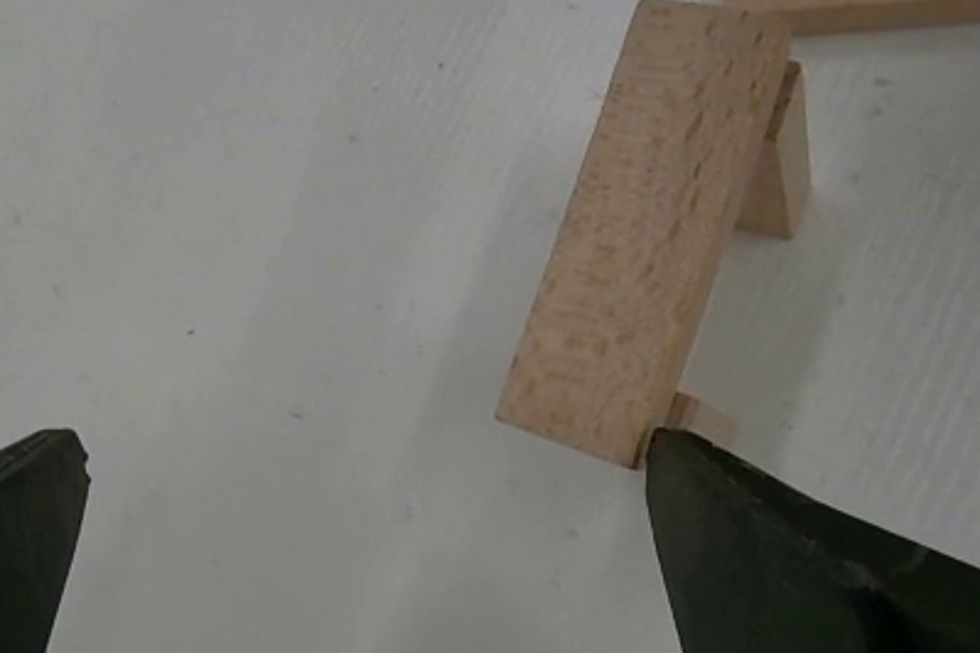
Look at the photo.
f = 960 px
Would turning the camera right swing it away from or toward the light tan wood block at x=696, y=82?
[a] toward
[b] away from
[a]
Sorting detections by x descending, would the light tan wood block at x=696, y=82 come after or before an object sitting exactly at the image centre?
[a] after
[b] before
[b]
